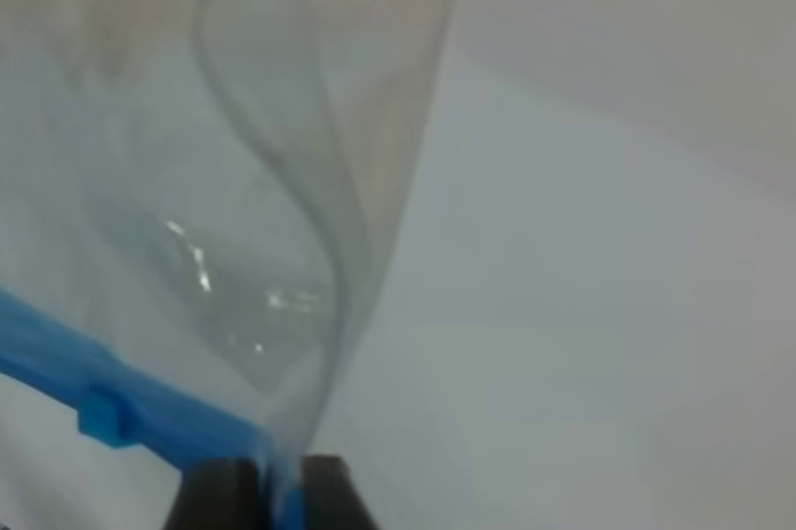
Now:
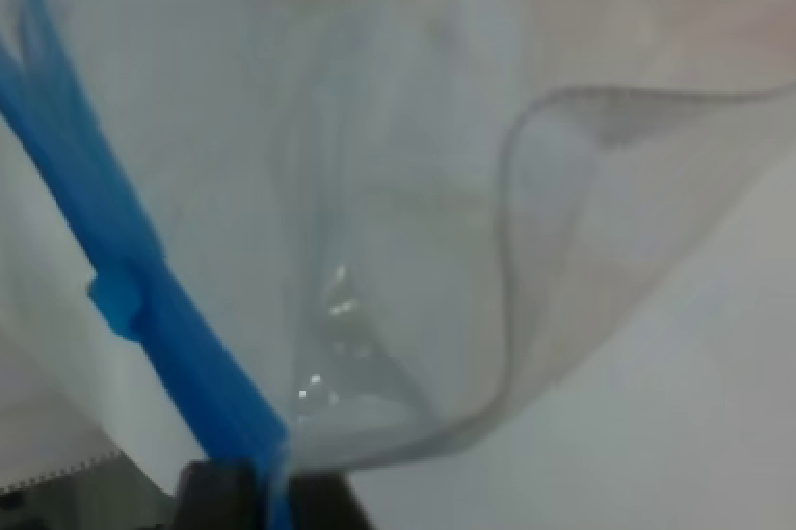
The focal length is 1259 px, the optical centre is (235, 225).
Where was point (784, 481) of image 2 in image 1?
[600, 499]
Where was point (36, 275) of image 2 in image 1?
[51, 499]
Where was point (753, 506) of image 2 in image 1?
out of view
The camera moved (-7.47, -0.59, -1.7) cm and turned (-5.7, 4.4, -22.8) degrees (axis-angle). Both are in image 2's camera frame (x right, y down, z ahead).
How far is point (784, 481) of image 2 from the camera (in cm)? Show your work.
Same point in image 1: (600, 499)
Lens distortion: too large to triangulate
Estimated depth ≈ 23.4 cm
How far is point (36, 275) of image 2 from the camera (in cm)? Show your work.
Same point in image 1: (51, 499)
Lens distortion: small
Corrected for the turn = (51, 499) rotated by (5.7, -4.4, 22.8) degrees = (-112, 265)
Disparity in x = -112 - 36 = -148 px
Pixels from centre = -112 - 235 = -347 px
Depth = (focal length × move right - pixels from centre × move ahead) / disparity = (1259 × (-7.47) - (-347) × (-1.7)) / (-148) = (-9404.73 - 589.9) / (-148) = -9994.63 / (-148) = 67.5 cm
